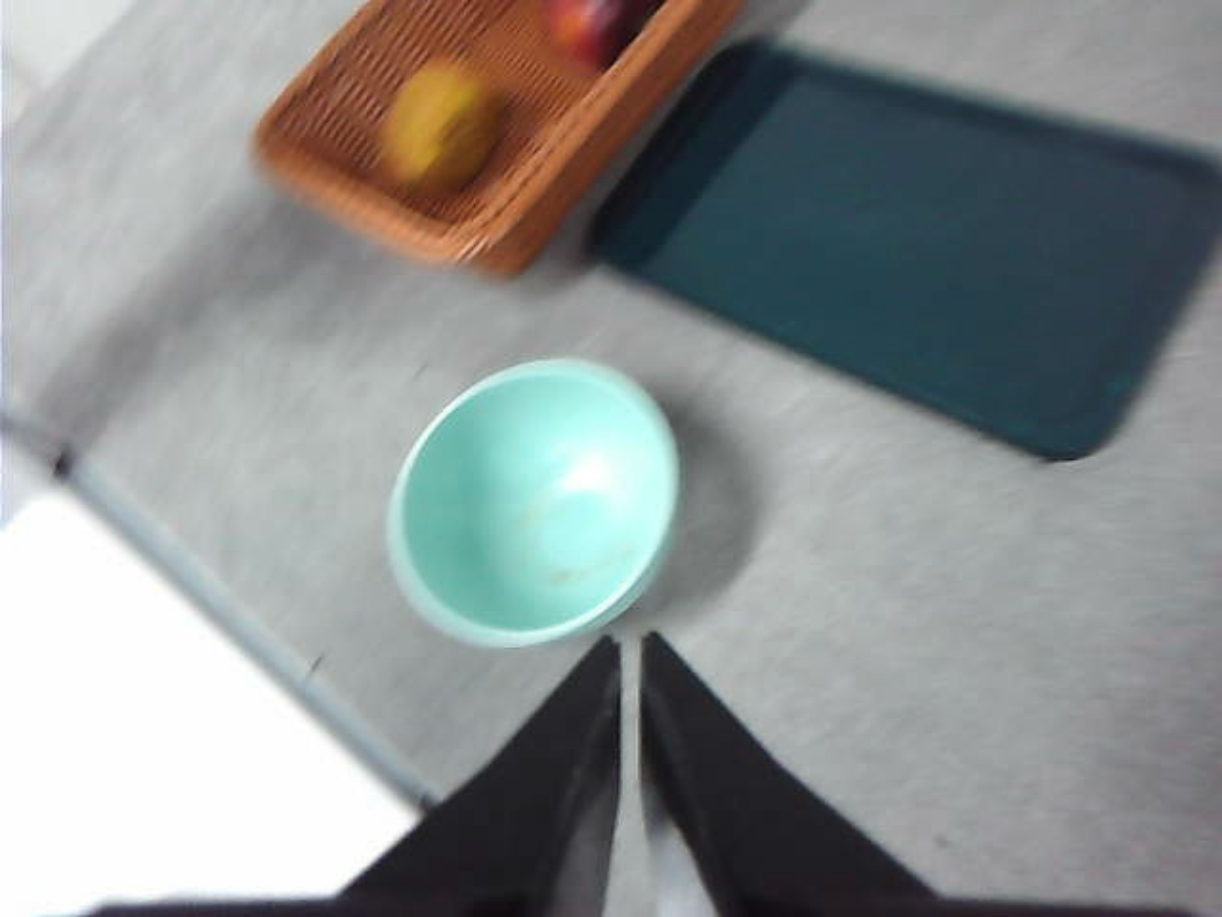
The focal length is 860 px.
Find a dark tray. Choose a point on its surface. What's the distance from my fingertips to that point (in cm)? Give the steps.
Where the fingertips would meet: at (633, 662), depth ≈ 12.3 cm
Dark tray: at (917, 249), depth ≈ 39.8 cm
Ahead = object depth - fingertip depth = 39.8 - 12.3 = 27.5 cm
Right of the fingertips ≈ 13.3 cm
Down from the fingertips ≈ -12.5 cm
Straight-line distance = sqrt(ahead^2 + right^2 + down^2) = sqrt(27.5^2 + 13.3^2 + (-12.5)^2) = 33.0 cm
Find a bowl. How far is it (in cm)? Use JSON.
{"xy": [535, 499], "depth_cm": 40.2}
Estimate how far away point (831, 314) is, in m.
0.396
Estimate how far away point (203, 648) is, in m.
0.416
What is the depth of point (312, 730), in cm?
38.4
